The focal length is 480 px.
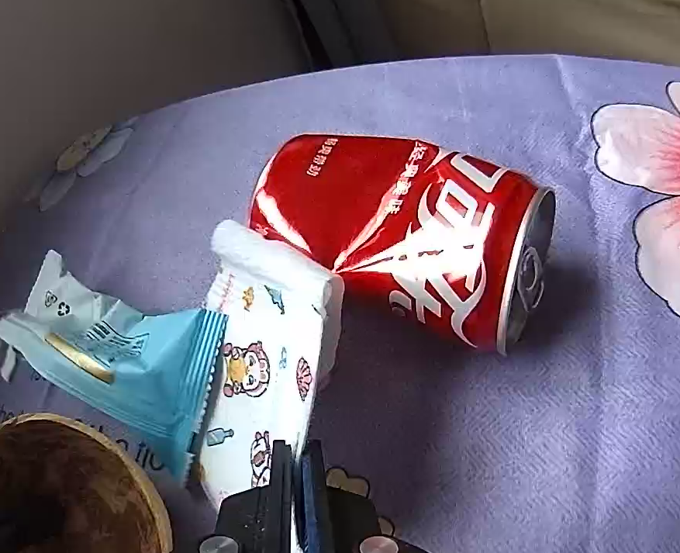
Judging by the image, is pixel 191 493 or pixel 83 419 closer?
pixel 191 493

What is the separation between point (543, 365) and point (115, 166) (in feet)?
1.006

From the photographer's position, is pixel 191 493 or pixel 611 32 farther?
pixel 611 32

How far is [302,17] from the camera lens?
2.674 feet

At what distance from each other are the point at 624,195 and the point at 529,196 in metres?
0.074

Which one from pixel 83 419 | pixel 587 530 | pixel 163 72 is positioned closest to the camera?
pixel 587 530

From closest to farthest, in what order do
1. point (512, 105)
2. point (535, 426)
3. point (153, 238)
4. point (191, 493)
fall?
point (535, 426)
point (191, 493)
point (512, 105)
point (153, 238)

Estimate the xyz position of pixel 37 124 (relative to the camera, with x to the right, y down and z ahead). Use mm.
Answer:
(-314, -174, 417)

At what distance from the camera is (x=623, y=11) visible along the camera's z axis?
59.2 centimetres

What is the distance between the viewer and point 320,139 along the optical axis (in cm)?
16.3

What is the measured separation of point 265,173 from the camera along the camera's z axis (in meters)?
0.161

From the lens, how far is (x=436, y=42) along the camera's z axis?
31.54 inches

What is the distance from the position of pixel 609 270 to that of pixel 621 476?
0.072 metres

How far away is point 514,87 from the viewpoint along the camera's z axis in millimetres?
221

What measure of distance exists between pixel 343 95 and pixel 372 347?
0.160 metres

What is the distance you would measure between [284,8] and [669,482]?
984 millimetres

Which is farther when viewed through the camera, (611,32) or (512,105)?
(611,32)

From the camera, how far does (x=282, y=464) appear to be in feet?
0.347

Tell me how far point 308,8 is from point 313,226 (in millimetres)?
786

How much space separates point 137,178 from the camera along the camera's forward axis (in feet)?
0.961

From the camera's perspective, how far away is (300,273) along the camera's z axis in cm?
13.3

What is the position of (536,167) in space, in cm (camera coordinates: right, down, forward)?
(8.4, -4.8, 18.8)

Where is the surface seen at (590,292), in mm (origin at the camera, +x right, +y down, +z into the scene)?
(88, 3, 152)
